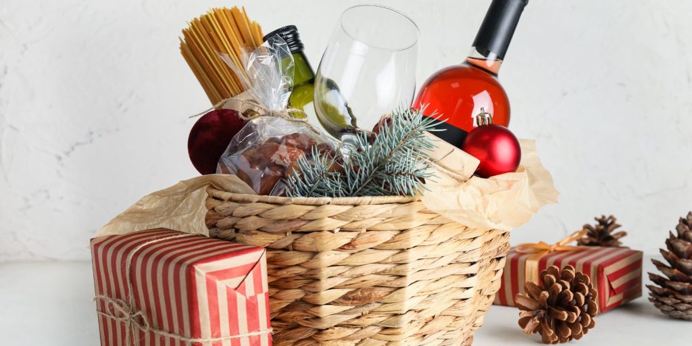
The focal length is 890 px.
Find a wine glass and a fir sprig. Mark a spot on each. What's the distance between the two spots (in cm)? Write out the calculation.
Wine glass: at (365, 69), depth ≈ 77.4 cm
Fir sprig: at (372, 161), depth ≈ 71.1 cm
Difference across the image ≈ 8.0 cm
Depth difference = 77.4 - 71.1 = 6.3 cm
Distance = sqrt(difference across the image^2 + depth difference^2) = sqrt(8.0^2 + 6.3^2) = 10.2 cm
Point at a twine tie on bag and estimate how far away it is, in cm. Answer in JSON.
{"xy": [260, 111], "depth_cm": 81.4}
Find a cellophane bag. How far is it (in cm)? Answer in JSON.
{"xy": [273, 127], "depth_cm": 77.8}
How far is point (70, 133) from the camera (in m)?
1.153
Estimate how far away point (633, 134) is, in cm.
118.8
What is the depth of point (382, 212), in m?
0.686
